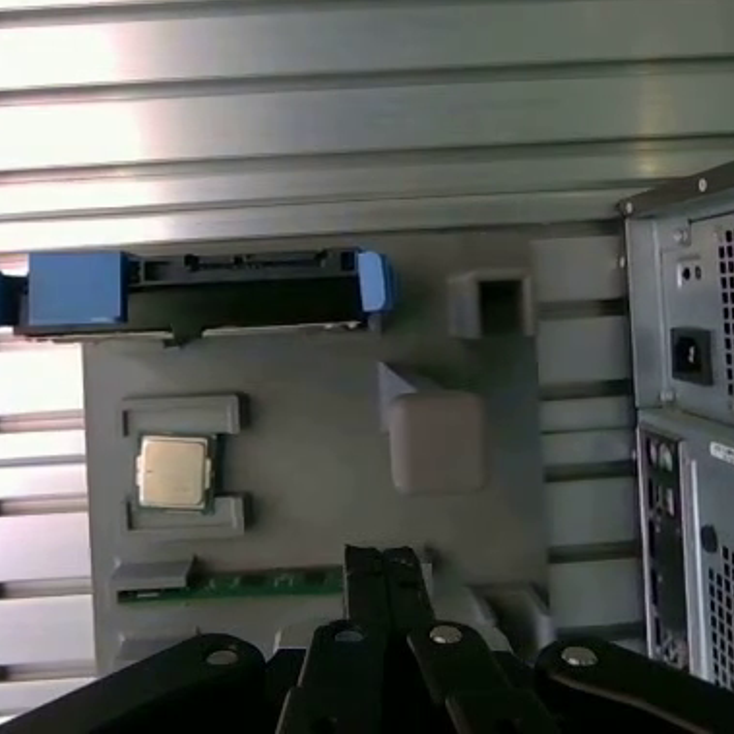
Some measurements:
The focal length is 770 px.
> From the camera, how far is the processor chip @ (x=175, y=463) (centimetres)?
35 centimetres
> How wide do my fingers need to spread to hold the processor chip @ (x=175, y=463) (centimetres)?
3 centimetres
